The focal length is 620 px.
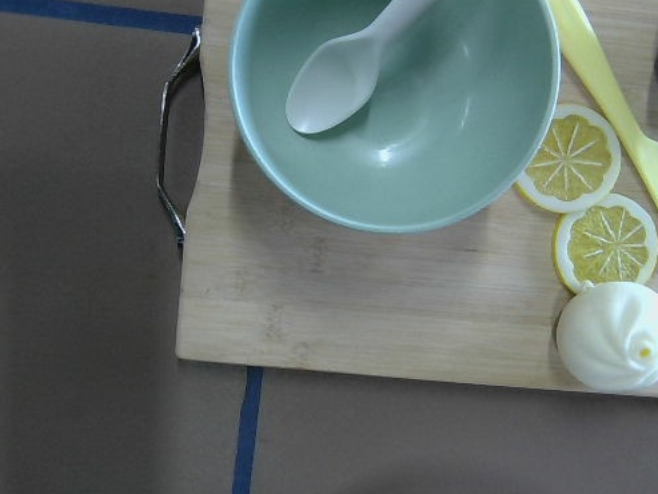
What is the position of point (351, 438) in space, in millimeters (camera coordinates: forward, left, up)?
(345, -12, -106)

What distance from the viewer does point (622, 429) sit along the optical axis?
360 millimetres

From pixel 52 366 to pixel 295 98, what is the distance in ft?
0.634

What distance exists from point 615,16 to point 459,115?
116 mm

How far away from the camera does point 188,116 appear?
32.4 centimetres

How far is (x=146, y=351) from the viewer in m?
0.332

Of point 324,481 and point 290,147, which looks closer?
point 290,147

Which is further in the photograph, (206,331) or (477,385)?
(477,385)

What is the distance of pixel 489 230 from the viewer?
1.101 feet

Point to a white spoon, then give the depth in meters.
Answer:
(330,88), 0.289 meters

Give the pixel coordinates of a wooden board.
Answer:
[337,301]

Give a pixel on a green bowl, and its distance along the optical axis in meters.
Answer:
[430, 154], 0.299 meters

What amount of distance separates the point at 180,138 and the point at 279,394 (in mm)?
149

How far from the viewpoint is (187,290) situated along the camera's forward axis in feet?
1.056

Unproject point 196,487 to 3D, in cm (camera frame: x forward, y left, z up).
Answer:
(34.0, 7.3, -13.3)

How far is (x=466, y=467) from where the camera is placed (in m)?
0.353

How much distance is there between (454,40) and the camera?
290 millimetres

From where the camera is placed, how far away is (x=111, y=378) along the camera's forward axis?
0.331m

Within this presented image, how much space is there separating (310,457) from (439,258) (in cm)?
13.1
